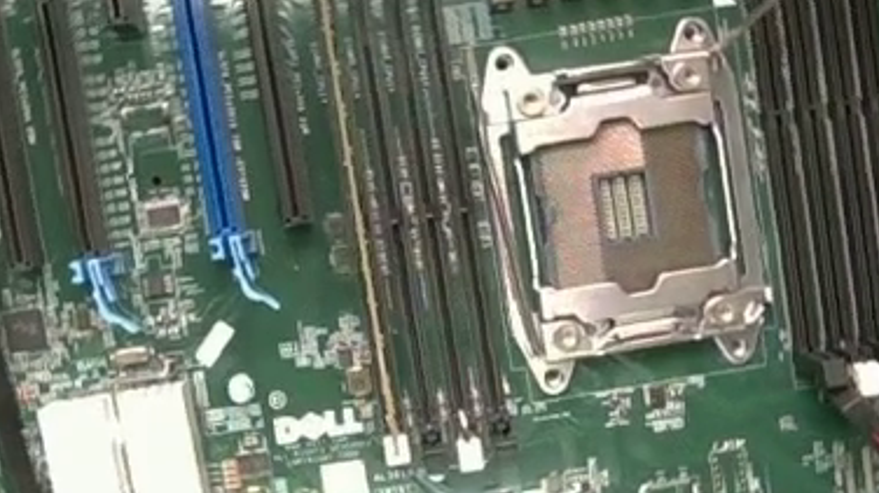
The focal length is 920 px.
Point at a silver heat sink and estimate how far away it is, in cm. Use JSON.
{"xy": [125, 461], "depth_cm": 26.8}
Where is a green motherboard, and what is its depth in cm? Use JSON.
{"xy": [206, 358], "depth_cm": 27.6}
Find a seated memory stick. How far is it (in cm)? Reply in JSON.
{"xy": [358, 220], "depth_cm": 26.9}
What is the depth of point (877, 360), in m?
0.265
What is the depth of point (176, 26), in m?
0.262
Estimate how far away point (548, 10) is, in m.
0.269
